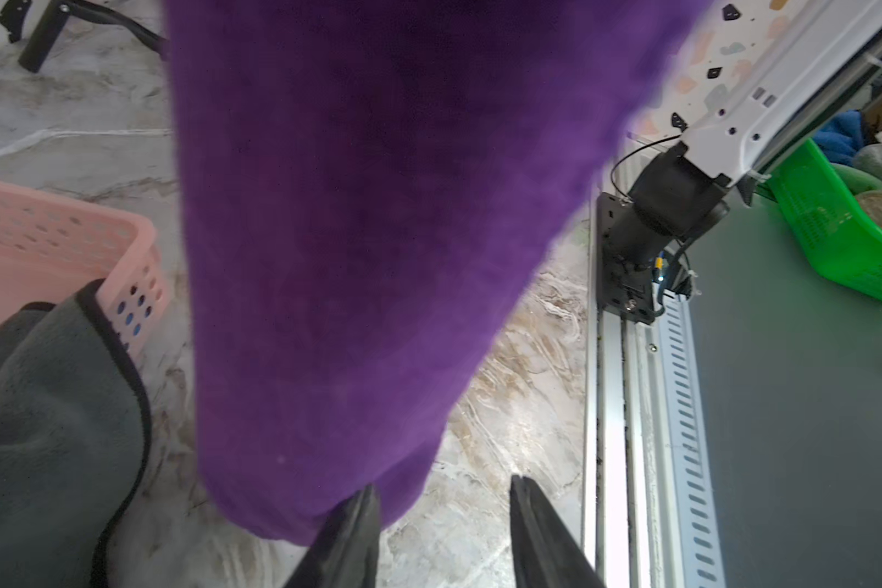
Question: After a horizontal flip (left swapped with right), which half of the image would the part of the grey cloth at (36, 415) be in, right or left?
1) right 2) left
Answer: 1

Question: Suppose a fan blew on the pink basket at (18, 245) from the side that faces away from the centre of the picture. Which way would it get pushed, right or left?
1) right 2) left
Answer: 1

